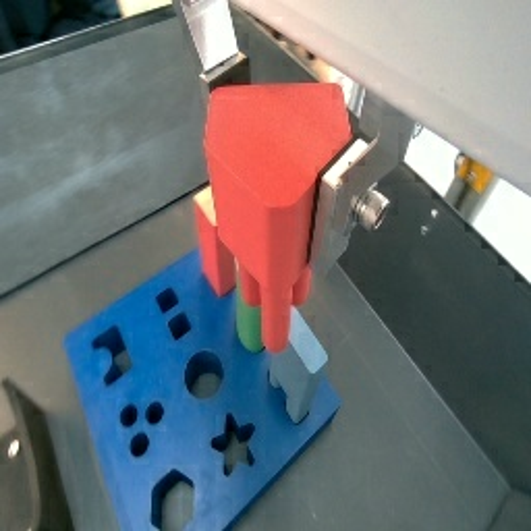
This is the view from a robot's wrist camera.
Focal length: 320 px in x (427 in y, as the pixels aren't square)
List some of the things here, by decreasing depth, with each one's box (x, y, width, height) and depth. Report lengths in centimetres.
- green block: [236, 286, 27, 67]; 35.0 cm
- blue shape sorting board: [64, 251, 276, 280]; 35.0 cm
- light blue block: [270, 309, 58, 114]; 27.5 cm

